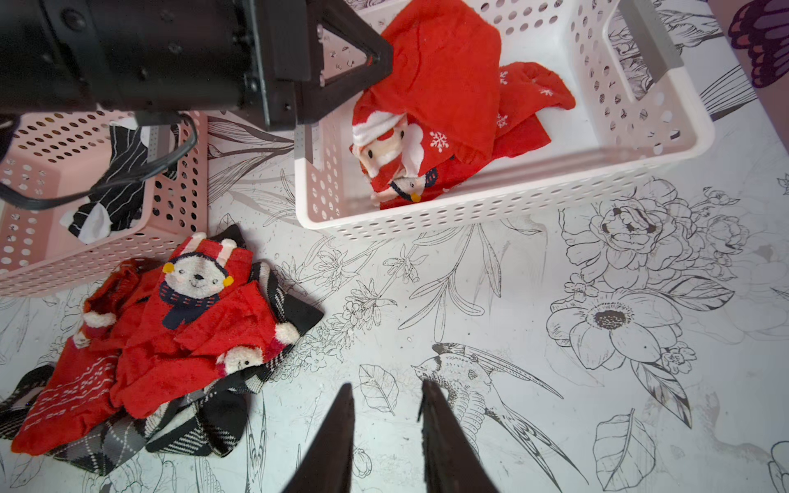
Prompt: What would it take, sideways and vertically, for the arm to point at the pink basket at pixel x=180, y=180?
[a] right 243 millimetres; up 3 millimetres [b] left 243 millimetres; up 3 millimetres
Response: [b] left 243 millimetres; up 3 millimetres

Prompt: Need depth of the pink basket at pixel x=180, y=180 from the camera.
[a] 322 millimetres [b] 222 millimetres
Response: [a] 322 millimetres

